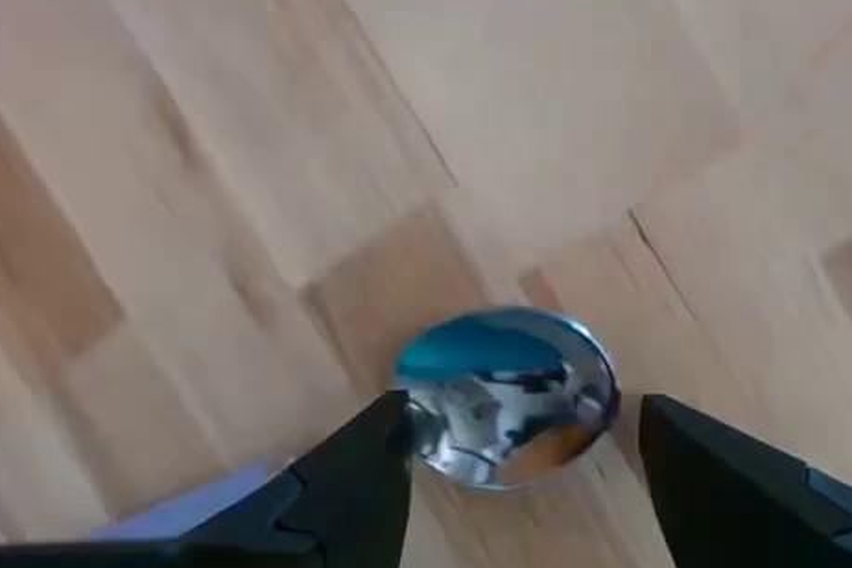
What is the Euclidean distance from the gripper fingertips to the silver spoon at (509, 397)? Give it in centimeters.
0.7
